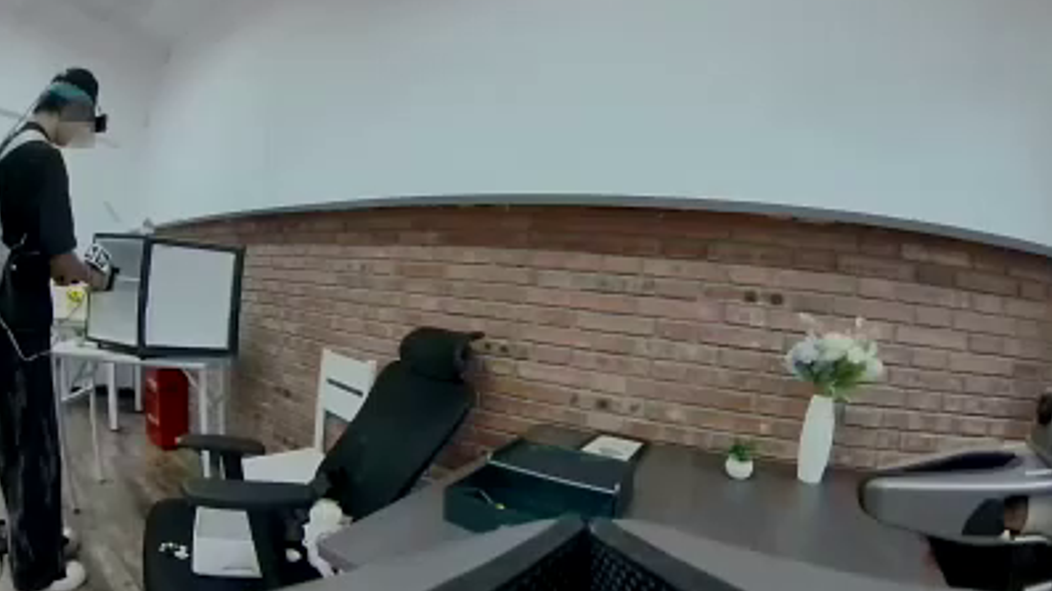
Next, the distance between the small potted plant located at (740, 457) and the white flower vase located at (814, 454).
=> 0.187 m
